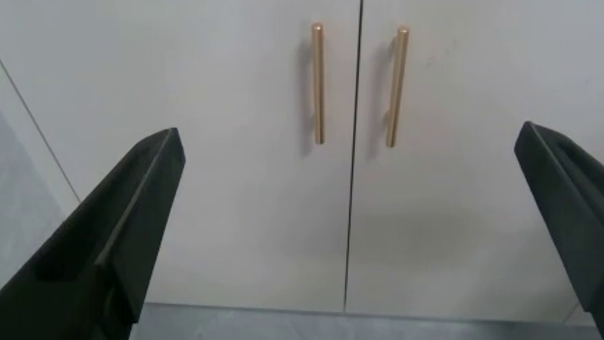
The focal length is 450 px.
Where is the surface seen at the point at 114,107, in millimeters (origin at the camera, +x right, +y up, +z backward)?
(-215, 72, -524)

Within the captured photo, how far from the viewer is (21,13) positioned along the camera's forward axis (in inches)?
17.58

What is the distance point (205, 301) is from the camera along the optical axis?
82.8 cm

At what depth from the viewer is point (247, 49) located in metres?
0.458

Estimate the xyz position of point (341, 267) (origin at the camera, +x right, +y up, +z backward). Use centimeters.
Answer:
(6.5, -15.8, -73.7)

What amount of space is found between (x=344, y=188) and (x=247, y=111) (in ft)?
0.559

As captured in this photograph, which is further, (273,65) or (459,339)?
(459,339)

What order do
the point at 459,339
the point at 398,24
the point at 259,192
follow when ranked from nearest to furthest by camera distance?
the point at 398,24 → the point at 259,192 → the point at 459,339

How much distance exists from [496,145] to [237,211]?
35.5cm

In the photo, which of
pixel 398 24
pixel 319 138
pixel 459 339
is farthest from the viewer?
pixel 459 339

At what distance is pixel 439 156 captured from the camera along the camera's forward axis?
548 millimetres

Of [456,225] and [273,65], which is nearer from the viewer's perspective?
[273,65]

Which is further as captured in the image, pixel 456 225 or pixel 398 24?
pixel 456 225

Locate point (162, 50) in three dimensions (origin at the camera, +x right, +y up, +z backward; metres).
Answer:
(-0.142, 0.122, -0.466)

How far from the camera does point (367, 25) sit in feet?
1.410

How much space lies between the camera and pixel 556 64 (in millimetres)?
445

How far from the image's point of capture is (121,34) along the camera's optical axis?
45.5cm

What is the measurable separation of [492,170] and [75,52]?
498 millimetres

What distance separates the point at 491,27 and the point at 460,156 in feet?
0.568

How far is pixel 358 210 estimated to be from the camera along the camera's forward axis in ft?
2.070

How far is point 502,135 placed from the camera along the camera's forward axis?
0.518 metres

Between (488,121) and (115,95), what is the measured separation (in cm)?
42.2

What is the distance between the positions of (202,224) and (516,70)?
1.514 feet
